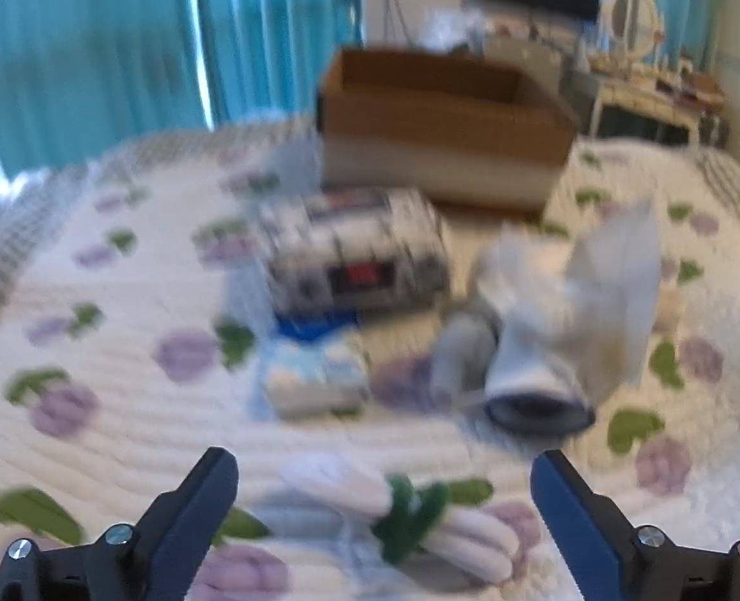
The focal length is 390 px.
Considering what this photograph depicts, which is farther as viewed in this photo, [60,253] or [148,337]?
[60,253]

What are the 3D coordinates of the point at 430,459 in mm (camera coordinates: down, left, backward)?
(75, -28, -174)

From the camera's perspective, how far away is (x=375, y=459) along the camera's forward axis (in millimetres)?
174

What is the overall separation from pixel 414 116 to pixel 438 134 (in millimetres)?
24

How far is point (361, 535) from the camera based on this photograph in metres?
0.150

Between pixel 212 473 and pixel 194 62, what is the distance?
2.309 metres

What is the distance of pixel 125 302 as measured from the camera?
0.260m

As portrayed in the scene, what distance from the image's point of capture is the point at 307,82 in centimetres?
195.4

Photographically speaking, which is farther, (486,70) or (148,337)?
(486,70)

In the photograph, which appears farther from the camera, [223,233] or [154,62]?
[154,62]

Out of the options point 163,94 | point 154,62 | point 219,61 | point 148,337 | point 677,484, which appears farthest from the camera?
point 219,61

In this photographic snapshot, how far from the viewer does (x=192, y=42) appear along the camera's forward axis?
1.639 m

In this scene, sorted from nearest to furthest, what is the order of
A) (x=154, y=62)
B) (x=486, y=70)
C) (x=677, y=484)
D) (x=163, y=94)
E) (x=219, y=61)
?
(x=677, y=484) → (x=486, y=70) → (x=154, y=62) → (x=163, y=94) → (x=219, y=61)

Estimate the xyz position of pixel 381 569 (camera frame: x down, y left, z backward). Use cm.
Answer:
(11.1, -0.4, -13.7)

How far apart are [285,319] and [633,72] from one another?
235.6 centimetres

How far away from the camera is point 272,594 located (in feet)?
0.411

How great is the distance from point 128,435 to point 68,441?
0.145ft

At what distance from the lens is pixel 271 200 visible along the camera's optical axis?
1.158 ft

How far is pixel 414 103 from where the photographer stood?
0.877ft

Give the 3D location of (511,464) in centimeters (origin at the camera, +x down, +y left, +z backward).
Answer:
(7.9, -6.9, -17.1)

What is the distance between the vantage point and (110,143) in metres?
1.167

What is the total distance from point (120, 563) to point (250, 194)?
35.6 centimetres

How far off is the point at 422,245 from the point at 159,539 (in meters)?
0.198
